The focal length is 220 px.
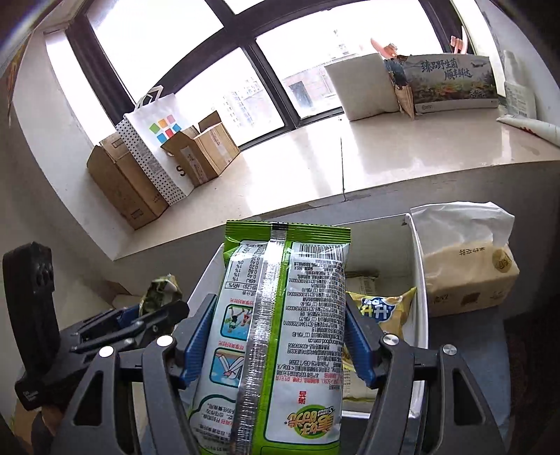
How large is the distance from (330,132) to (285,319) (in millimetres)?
566

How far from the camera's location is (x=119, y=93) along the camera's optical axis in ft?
2.287

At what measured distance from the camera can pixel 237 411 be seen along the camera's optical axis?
6.3 centimetres

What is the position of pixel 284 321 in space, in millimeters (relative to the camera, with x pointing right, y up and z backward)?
(3, -33, -86)

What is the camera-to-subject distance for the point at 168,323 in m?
0.145

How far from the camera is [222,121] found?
2.619 ft

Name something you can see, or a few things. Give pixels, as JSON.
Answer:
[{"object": "tissue pack", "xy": [469, 277]}]

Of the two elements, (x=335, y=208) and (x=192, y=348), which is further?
(x=335, y=208)

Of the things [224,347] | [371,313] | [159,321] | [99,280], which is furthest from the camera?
[99,280]

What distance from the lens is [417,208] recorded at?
0.638 feet

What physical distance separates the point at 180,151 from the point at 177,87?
364 millimetres

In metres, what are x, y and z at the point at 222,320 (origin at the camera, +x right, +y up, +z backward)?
(-0.024, -0.035, -0.091)

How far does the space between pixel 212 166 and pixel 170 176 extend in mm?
159

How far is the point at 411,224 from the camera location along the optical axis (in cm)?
19.8

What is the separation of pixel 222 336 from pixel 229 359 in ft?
0.037

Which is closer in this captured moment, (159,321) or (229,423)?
(229,423)

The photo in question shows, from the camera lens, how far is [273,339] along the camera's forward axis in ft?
0.268

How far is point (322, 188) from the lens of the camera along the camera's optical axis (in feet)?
1.042
